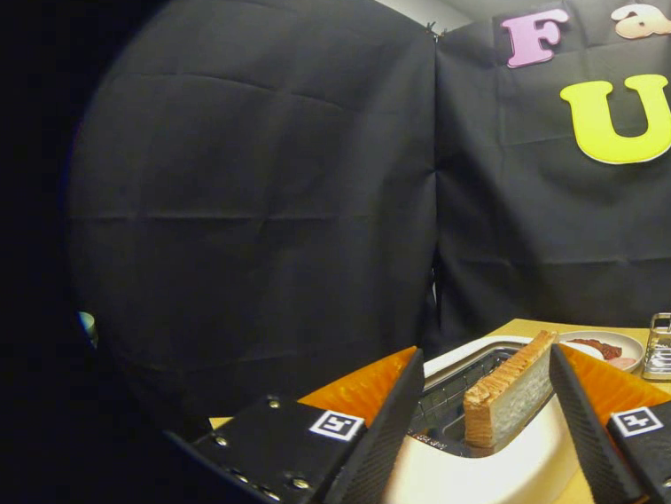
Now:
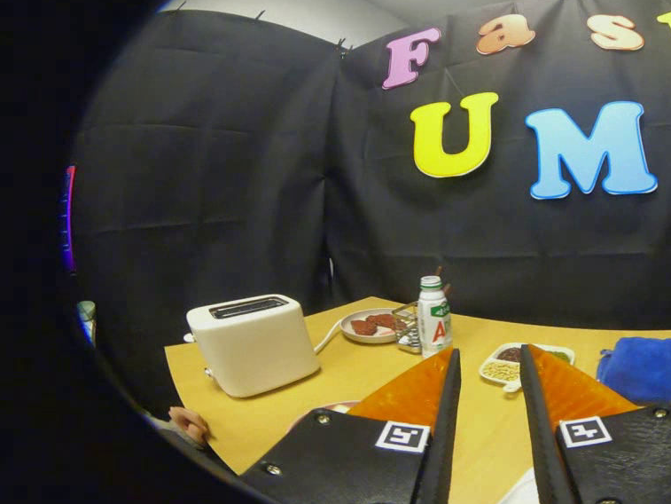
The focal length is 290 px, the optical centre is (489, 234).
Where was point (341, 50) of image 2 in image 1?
[432, 33]
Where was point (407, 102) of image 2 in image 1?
[548, 81]
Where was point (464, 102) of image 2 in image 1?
[628, 82]
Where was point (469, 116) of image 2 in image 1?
[640, 97]
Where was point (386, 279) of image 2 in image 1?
[540, 295]
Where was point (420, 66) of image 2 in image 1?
[554, 46]
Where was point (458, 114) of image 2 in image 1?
[625, 95]
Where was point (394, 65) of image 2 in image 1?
[518, 43]
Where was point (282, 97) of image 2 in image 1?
[377, 70]
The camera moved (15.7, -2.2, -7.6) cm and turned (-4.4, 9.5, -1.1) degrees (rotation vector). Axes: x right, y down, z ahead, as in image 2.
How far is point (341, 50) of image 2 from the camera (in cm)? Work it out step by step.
Match in image 1: (432, 33)
Lens distortion: too large to triangulate
Depth ≈ 44.6 cm
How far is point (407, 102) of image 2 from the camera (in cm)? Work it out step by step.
Match in image 1: (548, 81)
Lens distortion: too large to triangulate
Depth ≈ 39.2 cm
